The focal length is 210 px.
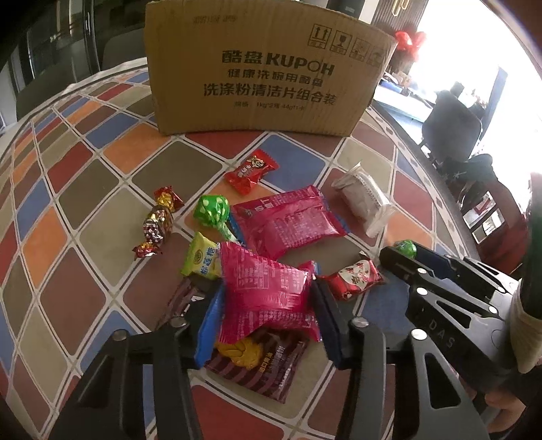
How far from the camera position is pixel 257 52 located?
126mm

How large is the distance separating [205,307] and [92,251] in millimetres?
122

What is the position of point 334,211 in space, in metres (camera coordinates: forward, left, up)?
(0.176, -0.057, 0.017)

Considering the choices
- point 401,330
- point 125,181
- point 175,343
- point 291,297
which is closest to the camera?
point 175,343

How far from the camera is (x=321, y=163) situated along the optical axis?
0.667ft

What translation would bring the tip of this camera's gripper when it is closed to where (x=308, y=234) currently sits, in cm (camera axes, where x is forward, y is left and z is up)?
(1.1, -2.8, 3.2)

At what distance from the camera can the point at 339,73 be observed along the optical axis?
0.490 feet

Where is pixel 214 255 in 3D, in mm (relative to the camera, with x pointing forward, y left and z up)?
(123, 33, -15)

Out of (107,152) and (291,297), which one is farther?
(107,152)

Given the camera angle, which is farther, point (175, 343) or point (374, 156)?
point (374, 156)

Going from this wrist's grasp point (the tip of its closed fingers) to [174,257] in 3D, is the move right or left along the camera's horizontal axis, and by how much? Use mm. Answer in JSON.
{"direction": "left", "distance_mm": 66}

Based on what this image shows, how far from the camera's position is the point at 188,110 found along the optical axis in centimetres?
16.8

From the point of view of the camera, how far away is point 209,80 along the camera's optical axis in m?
0.14

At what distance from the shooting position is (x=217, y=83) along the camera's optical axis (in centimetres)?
14.8

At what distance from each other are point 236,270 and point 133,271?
8.2cm

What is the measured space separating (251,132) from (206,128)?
0.161 ft

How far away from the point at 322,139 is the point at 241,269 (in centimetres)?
19.2

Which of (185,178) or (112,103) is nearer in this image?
(185,178)

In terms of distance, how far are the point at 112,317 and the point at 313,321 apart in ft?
0.44

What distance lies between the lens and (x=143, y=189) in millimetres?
157

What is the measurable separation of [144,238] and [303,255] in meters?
0.12

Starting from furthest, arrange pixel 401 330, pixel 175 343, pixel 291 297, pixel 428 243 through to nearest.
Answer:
pixel 428 243
pixel 401 330
pixel 291 297
pixel 175 343

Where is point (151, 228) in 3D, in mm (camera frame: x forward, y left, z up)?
(123, 77, 1)

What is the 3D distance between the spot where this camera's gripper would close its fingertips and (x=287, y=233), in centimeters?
3.6

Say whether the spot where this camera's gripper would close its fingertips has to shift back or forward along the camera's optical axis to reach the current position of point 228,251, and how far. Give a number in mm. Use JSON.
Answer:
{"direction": "back", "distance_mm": 20}

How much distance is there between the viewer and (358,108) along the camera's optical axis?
0.19 m

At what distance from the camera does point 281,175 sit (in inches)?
7.29
